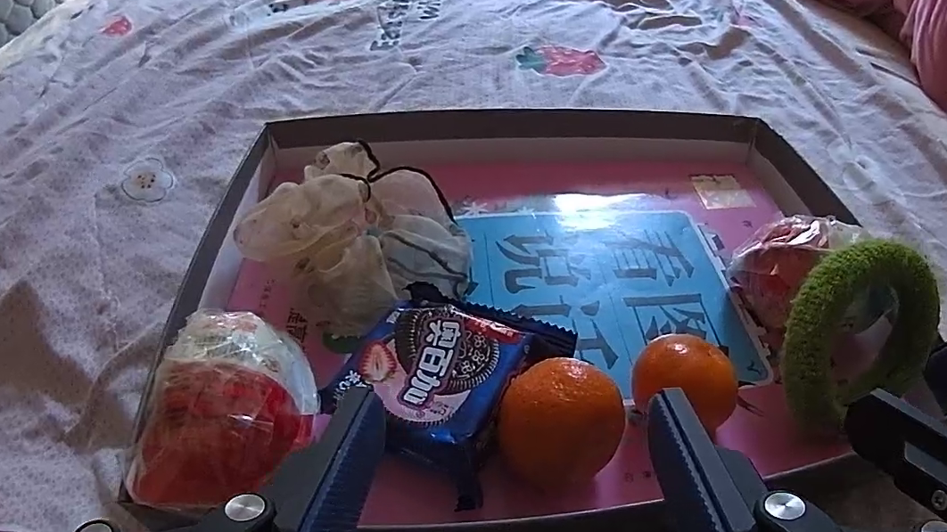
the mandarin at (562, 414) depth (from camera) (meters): 0.15
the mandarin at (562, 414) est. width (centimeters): 4
